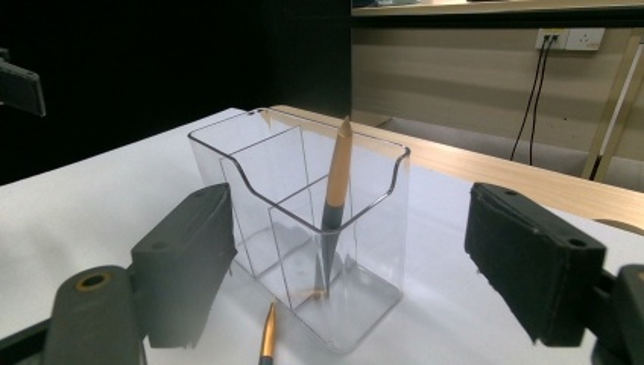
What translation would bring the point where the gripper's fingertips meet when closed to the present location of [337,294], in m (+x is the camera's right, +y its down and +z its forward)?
(-0.001, 0.043, 0.039)

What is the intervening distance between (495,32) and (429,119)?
433mm

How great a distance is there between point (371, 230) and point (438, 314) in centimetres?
8.3

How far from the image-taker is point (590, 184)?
12.49 inches

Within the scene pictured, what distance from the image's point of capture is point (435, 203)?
0.931 ft

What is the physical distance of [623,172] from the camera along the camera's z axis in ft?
3.677

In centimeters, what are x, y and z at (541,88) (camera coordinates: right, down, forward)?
(78.2, -33.1, 115.8)

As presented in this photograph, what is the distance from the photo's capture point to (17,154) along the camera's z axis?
630 millimetres

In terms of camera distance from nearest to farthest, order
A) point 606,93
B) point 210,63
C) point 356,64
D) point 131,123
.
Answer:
point 131,123 → point 210,63 → point 606,93 → point 356,64

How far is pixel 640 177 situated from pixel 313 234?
1432 millimetres

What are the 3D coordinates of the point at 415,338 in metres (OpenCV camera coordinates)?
(0.052, 0.085, 0.179)

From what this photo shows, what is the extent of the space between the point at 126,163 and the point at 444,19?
3.052 feet

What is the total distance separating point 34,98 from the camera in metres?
0.194

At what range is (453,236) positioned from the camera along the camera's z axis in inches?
9.66

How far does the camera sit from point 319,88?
47.41 inches

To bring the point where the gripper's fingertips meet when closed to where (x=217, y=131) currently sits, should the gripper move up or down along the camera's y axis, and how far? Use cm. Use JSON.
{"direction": "up", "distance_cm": 4.2}

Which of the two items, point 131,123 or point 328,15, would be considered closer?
point 131,123

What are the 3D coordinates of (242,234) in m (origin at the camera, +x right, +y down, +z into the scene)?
(-0.049, 0.033, 0.205)

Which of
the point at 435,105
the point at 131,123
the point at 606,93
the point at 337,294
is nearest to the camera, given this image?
the point at 337,294

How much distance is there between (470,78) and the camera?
130.6 cm

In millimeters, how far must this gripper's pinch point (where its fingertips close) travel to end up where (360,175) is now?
78

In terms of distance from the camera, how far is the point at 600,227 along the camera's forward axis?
237 mm

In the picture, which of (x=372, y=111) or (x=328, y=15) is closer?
(x=328, y=15)

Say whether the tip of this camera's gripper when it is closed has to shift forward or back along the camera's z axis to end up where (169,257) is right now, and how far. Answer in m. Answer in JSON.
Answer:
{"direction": "back", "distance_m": 0.058}

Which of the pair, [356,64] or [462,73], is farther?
[356,64]

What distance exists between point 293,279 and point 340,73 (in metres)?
1.205

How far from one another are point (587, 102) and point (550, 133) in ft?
0.484
